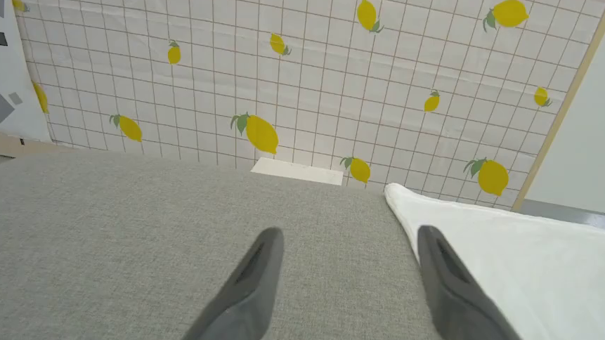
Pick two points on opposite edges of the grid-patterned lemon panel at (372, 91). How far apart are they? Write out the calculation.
Physical size ≈ 126.9 cm
Edge pixels: (44, 91), (573, 91)
Apparent size = 573 - 44 = 529 px
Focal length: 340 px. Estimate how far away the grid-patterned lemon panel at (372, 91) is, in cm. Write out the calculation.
Distance = focal length × physical size / apparent size = 340 × 126.9 / 529 = 81.6 cm
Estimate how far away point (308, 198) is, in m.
0.34
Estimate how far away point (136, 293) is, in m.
0.21
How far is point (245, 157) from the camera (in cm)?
89.9
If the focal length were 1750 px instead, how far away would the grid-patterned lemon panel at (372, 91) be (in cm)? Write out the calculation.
Distance = focal length × physical size / apparent size = 1750 × 126.9 / 529 = 419.8 cm
